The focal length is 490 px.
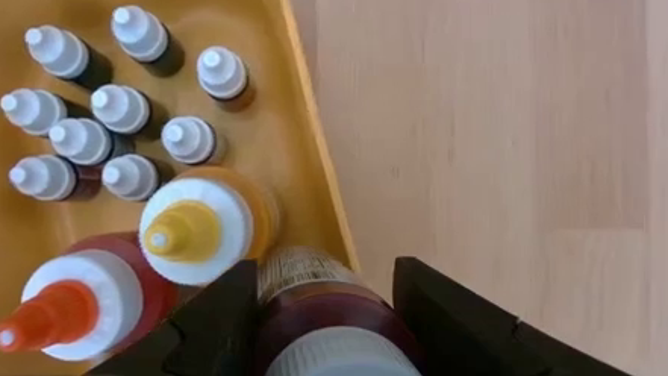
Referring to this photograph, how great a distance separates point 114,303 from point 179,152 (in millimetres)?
77

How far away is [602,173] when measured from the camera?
0.747 feet

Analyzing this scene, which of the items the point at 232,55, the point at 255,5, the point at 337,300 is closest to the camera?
the point at 337,300

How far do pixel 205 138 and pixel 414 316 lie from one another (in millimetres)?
125

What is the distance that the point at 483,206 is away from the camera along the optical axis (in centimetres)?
22.5

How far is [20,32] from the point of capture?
0.601ft

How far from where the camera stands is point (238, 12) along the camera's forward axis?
213 mm

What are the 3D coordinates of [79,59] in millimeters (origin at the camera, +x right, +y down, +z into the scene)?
(-100, -50, 183)

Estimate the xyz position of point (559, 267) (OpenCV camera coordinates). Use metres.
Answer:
(0.099, 0.035, 0.225)

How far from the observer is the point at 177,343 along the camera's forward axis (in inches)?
2.50

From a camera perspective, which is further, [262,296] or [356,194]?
[356,194]

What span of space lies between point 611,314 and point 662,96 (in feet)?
0.32

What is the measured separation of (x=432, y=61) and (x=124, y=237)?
153 mm

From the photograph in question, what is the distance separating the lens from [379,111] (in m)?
0.23

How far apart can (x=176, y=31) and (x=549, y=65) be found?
6.59 inches

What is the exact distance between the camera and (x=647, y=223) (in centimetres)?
22.8

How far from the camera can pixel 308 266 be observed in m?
0.11

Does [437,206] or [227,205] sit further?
[437,206]

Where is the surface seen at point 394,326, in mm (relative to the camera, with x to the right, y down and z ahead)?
(10, 23, 84)

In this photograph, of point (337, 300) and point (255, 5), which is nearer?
point (337, 300)

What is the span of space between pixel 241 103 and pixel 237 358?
6.07 inches

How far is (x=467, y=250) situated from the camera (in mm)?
224

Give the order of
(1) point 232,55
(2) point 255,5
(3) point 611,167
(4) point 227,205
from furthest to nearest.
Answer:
1. (3) point 611,167
2. (2) point 255,5
3. (1) point 232,55
4. (4) point 227,205
